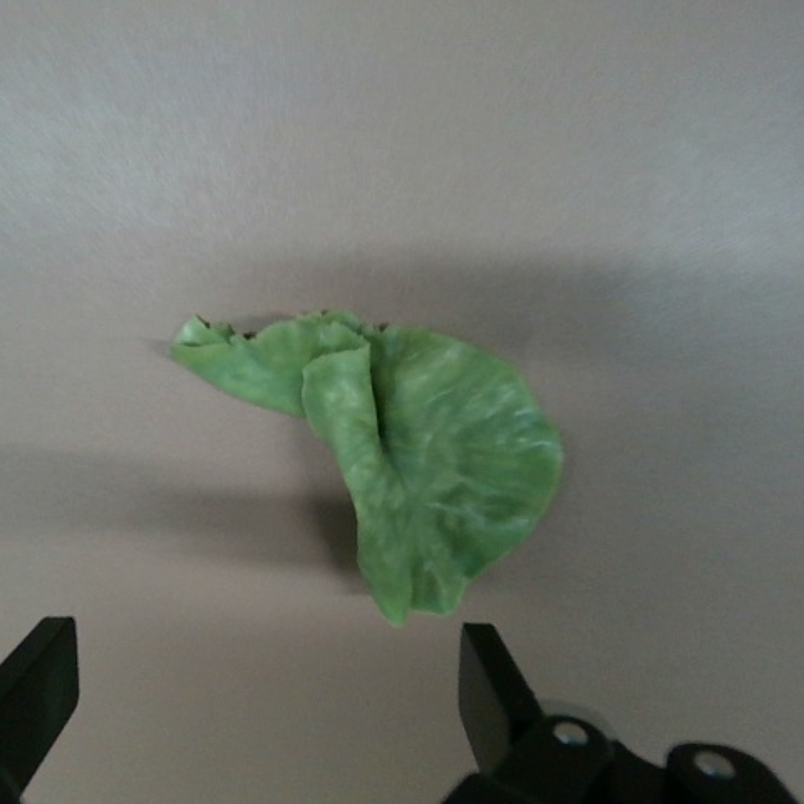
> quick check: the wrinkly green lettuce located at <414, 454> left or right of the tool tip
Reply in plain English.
The side of the gripper that the wrinkly green lettuce located at <414, 454> is on is the right.
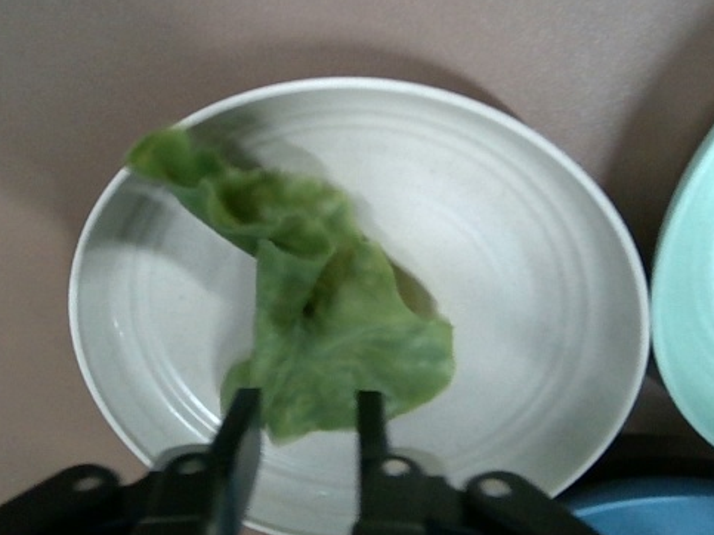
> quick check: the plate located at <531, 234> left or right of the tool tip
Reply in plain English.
The side of the gripper that the plate located at <531, 234> is on is the right.
